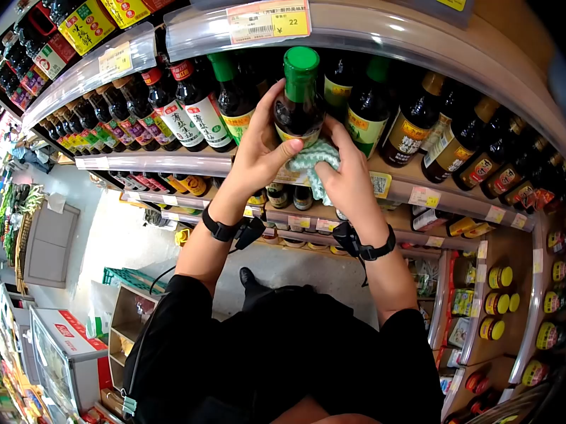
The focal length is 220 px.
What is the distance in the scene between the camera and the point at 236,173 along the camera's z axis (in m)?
0.298

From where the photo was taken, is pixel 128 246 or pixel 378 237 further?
pixel 128 246

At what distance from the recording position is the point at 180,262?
1.249 feet

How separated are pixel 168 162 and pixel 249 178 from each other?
32.1 centimetres

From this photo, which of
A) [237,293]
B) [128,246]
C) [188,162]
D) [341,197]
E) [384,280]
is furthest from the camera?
[128,246]

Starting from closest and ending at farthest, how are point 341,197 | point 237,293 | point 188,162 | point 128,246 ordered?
point 341,197
point 188,162
point 237,293
point 128,246

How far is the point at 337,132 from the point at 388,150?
14.9 cm

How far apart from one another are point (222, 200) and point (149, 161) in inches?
13.11

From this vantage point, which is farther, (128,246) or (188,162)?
(128,246)

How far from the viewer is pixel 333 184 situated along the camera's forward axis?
0.285m

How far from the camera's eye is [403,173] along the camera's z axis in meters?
0.382

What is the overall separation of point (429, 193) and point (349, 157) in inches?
9.24

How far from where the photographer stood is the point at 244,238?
37.9 cm

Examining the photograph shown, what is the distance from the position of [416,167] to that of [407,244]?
0.683 meters

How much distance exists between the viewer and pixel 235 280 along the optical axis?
1.572 meters

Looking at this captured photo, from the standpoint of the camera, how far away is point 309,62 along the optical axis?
0.143 meters

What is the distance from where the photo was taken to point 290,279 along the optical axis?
5.266ft

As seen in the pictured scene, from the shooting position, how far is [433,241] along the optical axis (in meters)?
0.644

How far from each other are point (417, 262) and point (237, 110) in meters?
1.509

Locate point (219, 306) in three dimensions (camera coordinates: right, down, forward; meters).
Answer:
(-0.476, 0.716, 1.497)

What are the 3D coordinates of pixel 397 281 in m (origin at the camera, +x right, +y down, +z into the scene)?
(0.209, 0.125, 0.340)

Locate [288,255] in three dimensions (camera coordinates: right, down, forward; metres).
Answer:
(0.043, 0.328, 1.626)
